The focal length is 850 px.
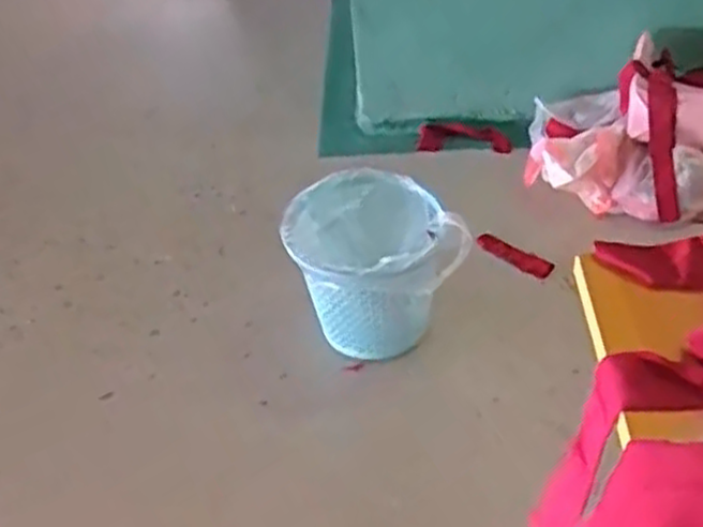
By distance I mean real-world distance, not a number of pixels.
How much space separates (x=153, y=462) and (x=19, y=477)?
221 mm

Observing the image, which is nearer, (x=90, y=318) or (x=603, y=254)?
(x=603, y=254)

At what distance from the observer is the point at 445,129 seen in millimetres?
1920

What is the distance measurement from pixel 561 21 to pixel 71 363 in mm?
1282

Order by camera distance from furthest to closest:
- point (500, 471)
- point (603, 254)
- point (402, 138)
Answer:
point (402, 138)
point (500, 471)
point (603, 254)

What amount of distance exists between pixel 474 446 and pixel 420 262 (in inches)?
11.66

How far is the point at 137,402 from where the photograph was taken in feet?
4.85

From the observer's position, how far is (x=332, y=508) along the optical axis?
51.87 inches

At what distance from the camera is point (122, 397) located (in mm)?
1482

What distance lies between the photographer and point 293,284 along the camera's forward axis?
158.6cm

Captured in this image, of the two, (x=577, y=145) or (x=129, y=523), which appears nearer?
(x=129, y=523)

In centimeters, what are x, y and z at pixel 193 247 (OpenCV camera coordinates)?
(-30.9, -3.0, 167.6)

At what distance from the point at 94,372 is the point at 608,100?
3.894ft

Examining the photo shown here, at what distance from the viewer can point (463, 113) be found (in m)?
2.01

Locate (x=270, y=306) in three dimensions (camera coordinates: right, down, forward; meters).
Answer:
(-0.149, 0.080, 1.576)

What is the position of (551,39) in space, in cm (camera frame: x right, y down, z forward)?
(45.8, -51.4, 194.3)

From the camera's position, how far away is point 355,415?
1.36 m

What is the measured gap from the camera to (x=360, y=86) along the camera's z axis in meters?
1.89

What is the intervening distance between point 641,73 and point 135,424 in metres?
1.15

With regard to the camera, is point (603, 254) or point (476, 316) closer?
point (603, 254)

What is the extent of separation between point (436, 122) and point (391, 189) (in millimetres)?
434

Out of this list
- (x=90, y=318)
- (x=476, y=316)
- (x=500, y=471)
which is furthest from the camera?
(x=90, y=318)

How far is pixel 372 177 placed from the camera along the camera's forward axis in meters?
1.52
